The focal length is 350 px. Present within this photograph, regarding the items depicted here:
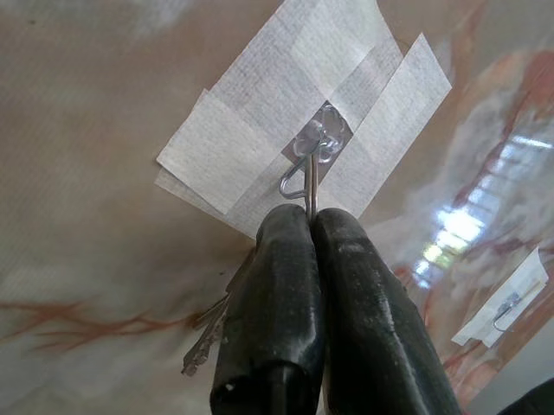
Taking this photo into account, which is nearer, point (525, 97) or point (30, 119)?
point (30, 119)

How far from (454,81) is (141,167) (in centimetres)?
12.0

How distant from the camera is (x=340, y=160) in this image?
0.128 meters

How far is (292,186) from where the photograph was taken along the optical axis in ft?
0.410

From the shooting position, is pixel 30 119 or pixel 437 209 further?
pixel 437 209

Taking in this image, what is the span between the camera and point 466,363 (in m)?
0.347

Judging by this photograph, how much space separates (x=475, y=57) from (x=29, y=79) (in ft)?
0.484

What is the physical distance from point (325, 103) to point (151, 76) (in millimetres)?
54

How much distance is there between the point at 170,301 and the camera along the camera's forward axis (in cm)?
12.5

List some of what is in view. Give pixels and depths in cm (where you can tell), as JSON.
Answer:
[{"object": "silver key", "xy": [208, 340], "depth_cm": 14.5}, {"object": "thin wire key ring", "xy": [305, 180]}]

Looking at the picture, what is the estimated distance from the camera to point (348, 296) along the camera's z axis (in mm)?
62

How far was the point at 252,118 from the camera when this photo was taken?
0.105 meters

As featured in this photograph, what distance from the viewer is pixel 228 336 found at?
6.5 centimetres

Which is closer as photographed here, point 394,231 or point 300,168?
point 300,168

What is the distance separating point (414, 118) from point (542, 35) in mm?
71

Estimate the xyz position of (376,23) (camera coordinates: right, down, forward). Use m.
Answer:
(0.032, -0.056, 0.108)

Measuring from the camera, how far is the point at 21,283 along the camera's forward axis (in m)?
0.097

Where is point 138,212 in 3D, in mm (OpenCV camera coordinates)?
(-40, 3, 102)
